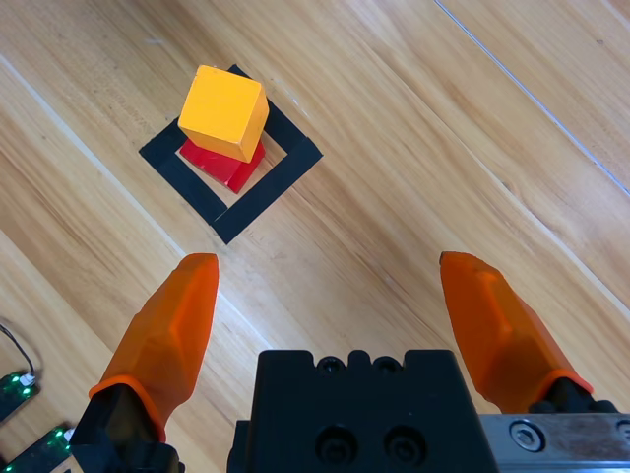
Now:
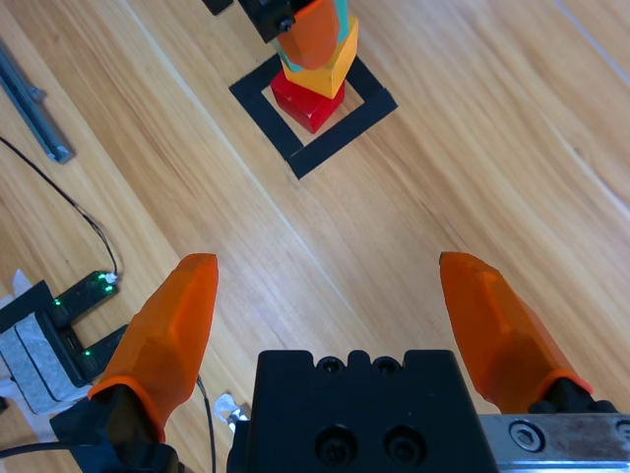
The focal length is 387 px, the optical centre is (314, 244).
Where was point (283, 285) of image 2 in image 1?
[224, 360]
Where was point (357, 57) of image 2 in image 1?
[275, 108]
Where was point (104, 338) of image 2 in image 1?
[29, 448]
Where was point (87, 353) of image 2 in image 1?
[8, 468]
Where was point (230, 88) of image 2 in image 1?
[140, 151]
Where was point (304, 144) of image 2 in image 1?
[228, 205]
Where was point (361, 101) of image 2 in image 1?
[284, 154]
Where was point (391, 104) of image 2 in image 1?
[316, 154]
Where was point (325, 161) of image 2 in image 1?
[252, 221]
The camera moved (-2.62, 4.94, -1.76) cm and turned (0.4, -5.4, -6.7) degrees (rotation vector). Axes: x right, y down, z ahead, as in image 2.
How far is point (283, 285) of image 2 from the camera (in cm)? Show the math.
Match in image 1: (224, 360)
Lens distortion: small
Corrected for the turn = (224, 360) rotated by (-0.4, 5.4, 6.7) degrees = (249, 352)
Parallax in y = 352 − 285 = 67 px
Pixels from centre = 352 − 244 = 108 px
Depth = (focal length × move down − pixels from centre × move ahead) ÷ parallax = (387 × 4.94 − 108 × (-1.76)) ÷ 67 = (1911.78 − (-190.08)) ÷ 67 = 2101.86 ÷ 67 = 31.4 cm
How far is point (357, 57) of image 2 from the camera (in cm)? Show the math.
Match in image 1: (275, 108)
Lens distortion: small
Corrected for the turn = (275, 108) rotated by (-0.4, 5.4, 6.7) degrees = (327, 110)
Parallax in y = 110 − 57 = 53 px
Pixels from centre = 110 − 244 = -134 px
Depth = (focal length × move down − pixels from centre × move ahead) ÷ parallax = (387 × 4.94 − (-134) × (-1.76)) ÷ 53 = (1911.78 − 235.84) ÷ 53 = 1675.94 ÷ 53 = 31.6 cm
